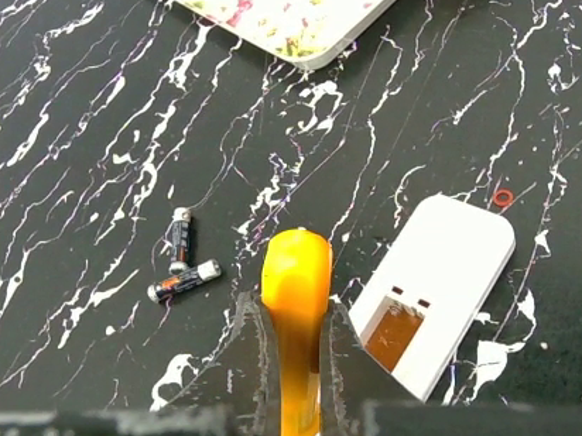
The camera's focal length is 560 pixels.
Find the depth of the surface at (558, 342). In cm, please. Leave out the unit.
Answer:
22.5
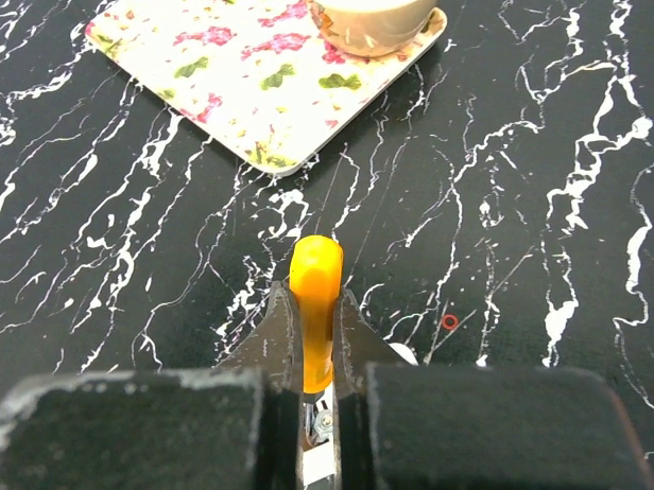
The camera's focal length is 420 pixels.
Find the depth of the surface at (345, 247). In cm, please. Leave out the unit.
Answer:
28.2
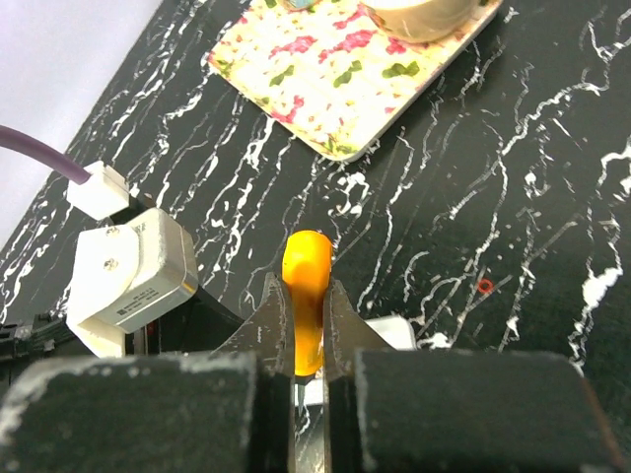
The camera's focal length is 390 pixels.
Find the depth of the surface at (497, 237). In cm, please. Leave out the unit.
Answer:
26.5
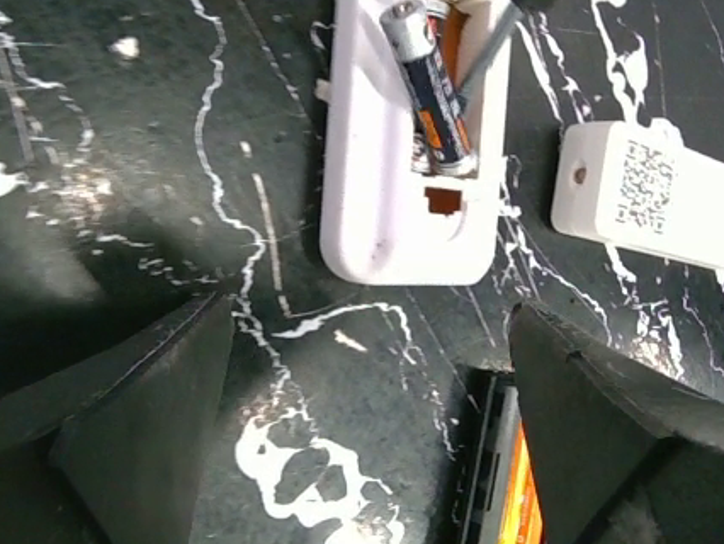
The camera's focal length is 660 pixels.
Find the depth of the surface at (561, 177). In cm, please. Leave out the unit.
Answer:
20.5
